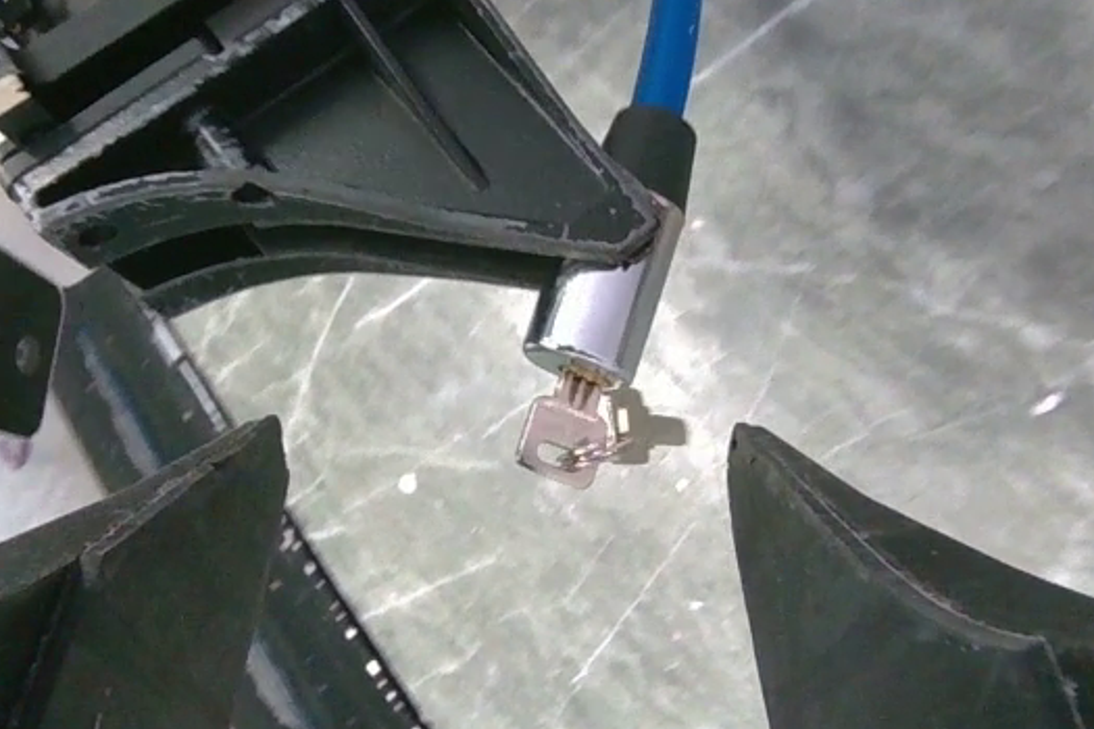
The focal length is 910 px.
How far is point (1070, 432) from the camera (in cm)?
26.2
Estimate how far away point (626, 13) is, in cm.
35.5
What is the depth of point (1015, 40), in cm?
27.3
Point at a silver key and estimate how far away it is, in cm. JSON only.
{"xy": [574, 444], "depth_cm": 19.0}
